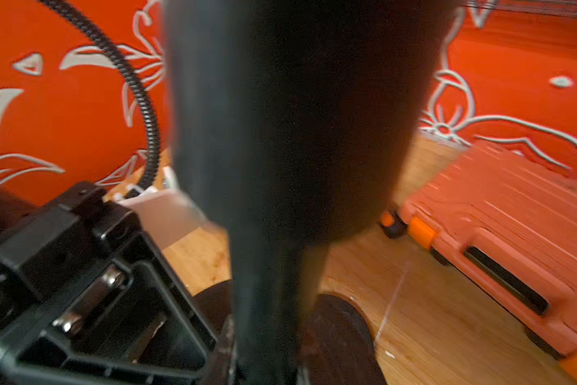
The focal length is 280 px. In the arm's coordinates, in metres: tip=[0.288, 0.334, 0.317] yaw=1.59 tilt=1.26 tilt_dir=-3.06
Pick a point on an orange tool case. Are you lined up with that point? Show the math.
Orange tool case: pixel (565, 256)
Going straight down, the gripper lands at: (268, 330)
Offset right in the image ≈ 0.299 m
Offset up in the image ≈ 0.132 m
Image right, in the arm's axes = (cos(yaw), sin(yaw)) = (cos(1.59), sin(1.59)) = (-0.019, 1.000)
Image up, in the arm's axes = (-sin(yaw), cos(yaw)) = (-1.000, -0.019)
Move = offset right · image right + offset up · image up = 0.299 · (-0.019, 1.000) + 0.132 · (-1.000, -0.019) = (-0.138, 0.296) m
Goal = tip + move = (0.288, 0.334) + (-0.138, 0.296) = (0.150, 0.630) m
Length of the move = √((-0.138)² + 0.296²) = 0.327 m
Lined up (within 0.02 m)? 0.327 ≥ 0.02, so no
